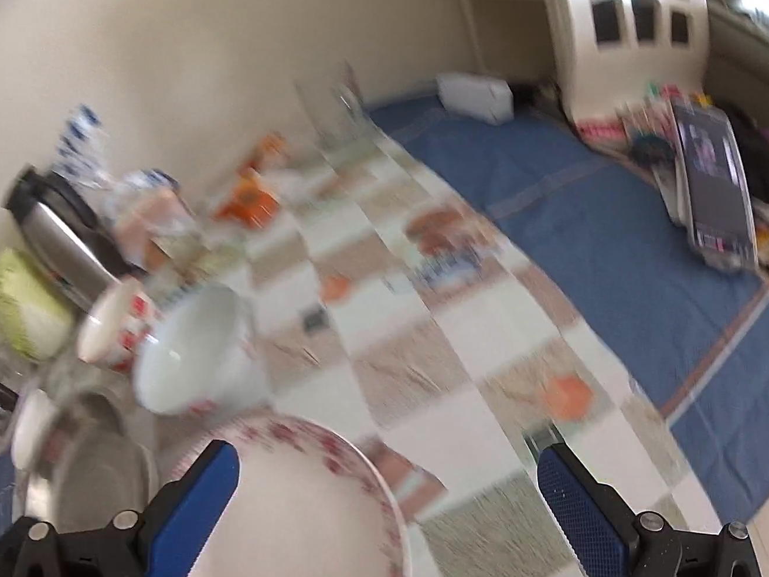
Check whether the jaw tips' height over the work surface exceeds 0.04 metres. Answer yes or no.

yes

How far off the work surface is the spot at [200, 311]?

Its height is 0.041 metres.

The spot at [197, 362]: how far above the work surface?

Its height is 0.022 metres.

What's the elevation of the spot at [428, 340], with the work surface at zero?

It's 0.000 metres up.

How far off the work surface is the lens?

It's 0.202 metres up.

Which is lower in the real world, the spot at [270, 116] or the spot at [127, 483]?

The spot at [127, 483] is lower.

